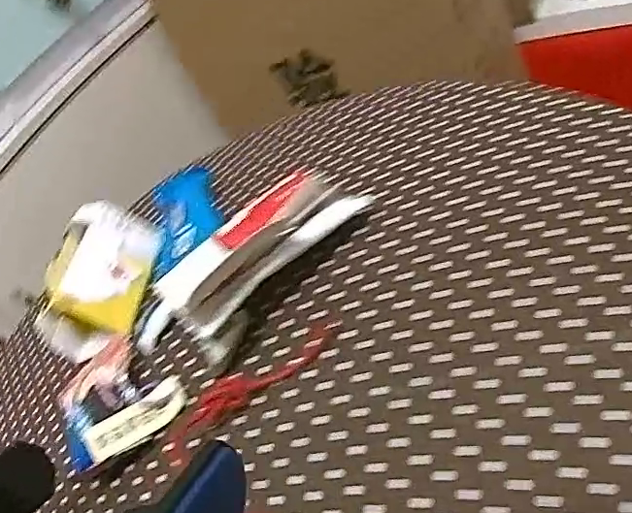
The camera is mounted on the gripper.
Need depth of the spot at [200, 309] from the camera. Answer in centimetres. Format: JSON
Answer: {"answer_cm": 27.1}
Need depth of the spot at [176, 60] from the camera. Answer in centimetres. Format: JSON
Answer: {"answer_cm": 98.9}
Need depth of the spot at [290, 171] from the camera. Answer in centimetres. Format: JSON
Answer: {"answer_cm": 38.7}
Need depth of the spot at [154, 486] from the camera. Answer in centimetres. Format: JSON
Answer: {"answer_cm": 25.6}
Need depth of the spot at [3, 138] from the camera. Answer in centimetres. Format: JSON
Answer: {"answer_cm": 82.5}
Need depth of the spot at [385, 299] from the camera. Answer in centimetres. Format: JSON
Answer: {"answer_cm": 26.1}
